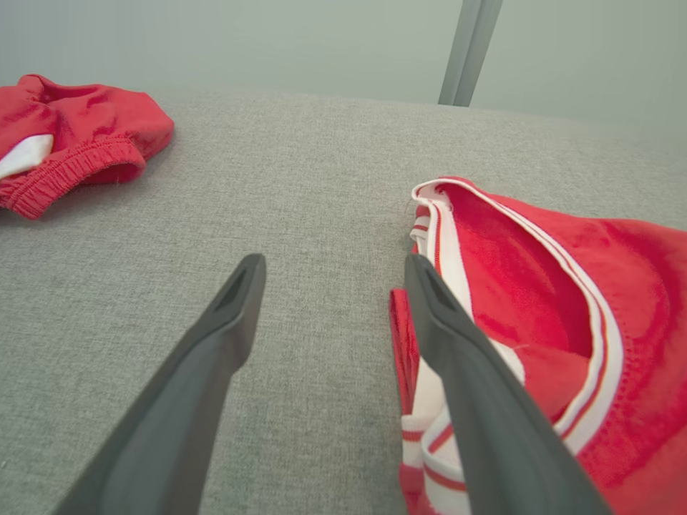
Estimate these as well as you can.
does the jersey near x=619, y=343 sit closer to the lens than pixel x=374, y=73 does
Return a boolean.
true
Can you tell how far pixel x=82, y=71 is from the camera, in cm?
about 65.9 cm
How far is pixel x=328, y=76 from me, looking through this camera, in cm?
about 67.0 cm
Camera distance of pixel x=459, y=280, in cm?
about 17.1 cm
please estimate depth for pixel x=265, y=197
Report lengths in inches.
about 9.3 in
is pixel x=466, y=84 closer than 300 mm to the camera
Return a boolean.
false
